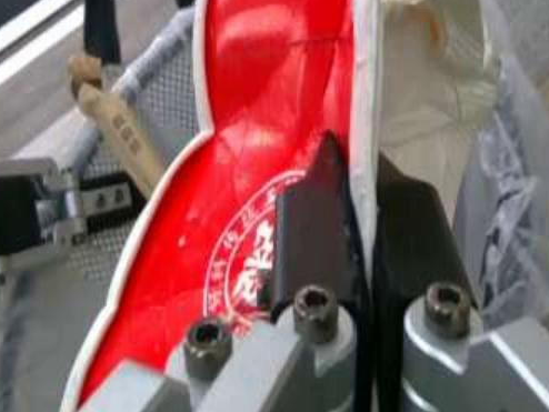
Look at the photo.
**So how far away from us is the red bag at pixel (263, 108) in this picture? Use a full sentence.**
The distance from the camera to the red bag at pixel (263, 108) comes out to 0.143 m.

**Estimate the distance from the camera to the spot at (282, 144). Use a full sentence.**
The spot at (282, 144) appears at a camera distance of 0.139 m.

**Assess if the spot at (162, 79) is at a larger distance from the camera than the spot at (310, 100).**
Yes

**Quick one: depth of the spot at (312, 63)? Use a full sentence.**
The range from the camera to the spot at (312, 63) is 0.139 m.

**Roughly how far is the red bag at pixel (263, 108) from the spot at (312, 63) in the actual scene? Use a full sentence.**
Measured in 3D, the distance from the red bag at pixel (263, 108) to the spot at (312, 63) is 0.016 m.

